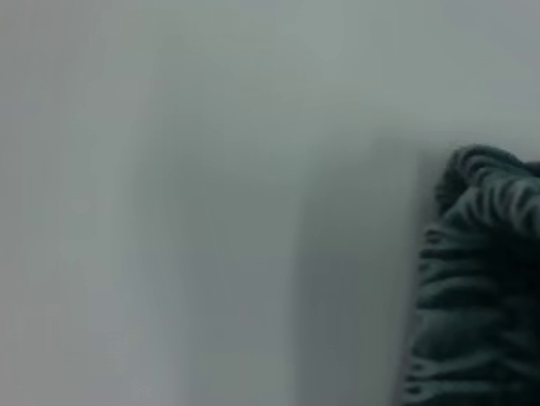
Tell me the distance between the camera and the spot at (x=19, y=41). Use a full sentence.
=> In camera coordinates, the spot at (x=19, y=41) has a depth of 24.5 cm.
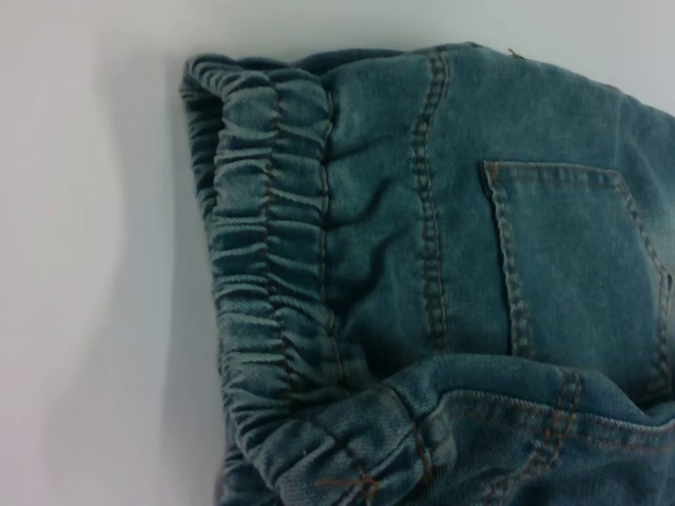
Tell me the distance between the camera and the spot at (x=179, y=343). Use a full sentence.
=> In camera coordinates, the spot at (x=179, y=343) has a depth of 19.4 cm.
